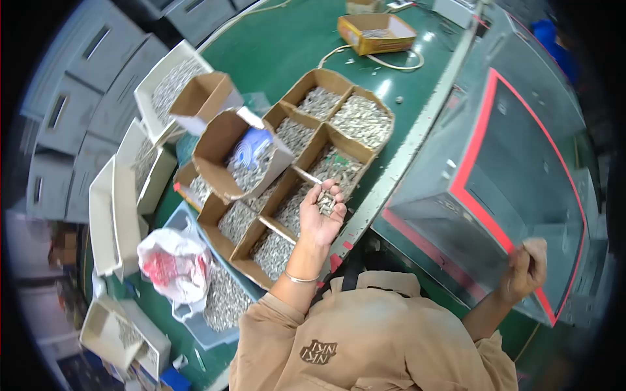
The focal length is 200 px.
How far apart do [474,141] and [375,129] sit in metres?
0.26

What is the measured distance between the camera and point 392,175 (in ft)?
1.61

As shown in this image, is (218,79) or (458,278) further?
(458,278)

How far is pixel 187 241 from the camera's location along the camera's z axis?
0.42 metres

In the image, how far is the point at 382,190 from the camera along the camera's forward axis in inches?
19.52

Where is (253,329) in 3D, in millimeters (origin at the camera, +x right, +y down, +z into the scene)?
(-86, 173, 236)

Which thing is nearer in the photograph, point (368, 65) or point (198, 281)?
point (198, 281)

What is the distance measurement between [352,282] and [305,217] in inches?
7.59

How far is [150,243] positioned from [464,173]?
2.036 ft

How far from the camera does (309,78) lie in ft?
1.46

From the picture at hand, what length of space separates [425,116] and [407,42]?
12.47 inches

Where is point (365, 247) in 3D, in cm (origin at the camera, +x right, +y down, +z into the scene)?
(29.3, 22.8, 111.0)

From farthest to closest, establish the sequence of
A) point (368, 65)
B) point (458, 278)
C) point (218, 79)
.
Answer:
point (368, 65), point (458, 278), point (218, 79)

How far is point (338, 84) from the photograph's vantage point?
45.7cm

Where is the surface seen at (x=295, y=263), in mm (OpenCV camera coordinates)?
(-30, 93, 322)

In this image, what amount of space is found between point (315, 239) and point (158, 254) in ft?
1.55

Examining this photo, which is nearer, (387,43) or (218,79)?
(218,79)

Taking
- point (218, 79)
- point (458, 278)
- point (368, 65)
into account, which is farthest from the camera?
point (368, 65)

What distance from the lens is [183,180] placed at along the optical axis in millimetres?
542

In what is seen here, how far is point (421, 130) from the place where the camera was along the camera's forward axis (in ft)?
1.59

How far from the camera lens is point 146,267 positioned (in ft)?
1.21

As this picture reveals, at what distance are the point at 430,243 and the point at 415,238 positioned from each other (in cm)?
4.4

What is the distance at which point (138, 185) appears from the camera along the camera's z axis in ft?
1.89
